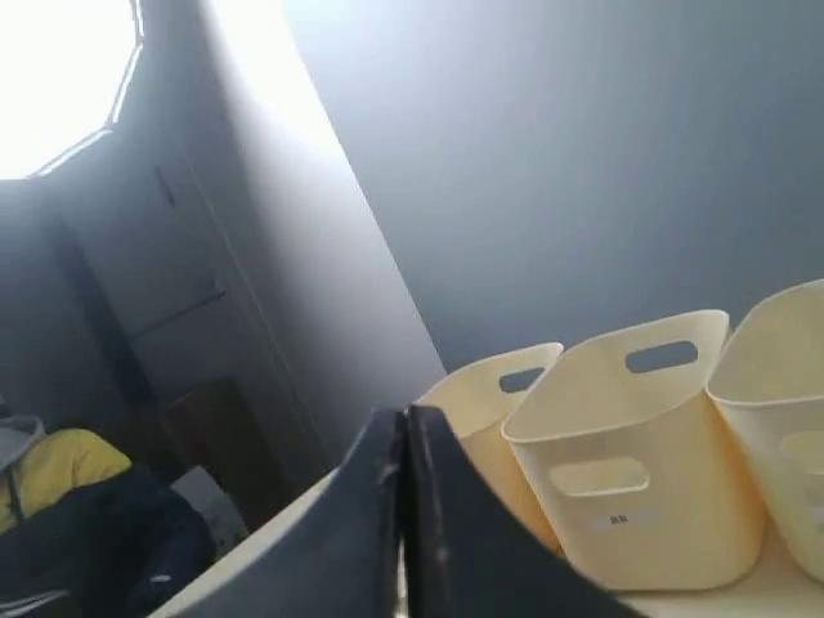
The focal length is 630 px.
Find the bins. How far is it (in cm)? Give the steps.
Location: (618, 438)
Edges: (528, 482), (733, 444)
Size in the image = sqrt((733 - 528)^2 + (482 - 444)^2) = 208 px
Real size ≈ 16.2 cm
Depth = focal length * real size / size in the image = 630 * 16.2 / 208 = 49.1 cm
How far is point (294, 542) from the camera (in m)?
0.07
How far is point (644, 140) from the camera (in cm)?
93.1
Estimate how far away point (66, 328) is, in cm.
261.5
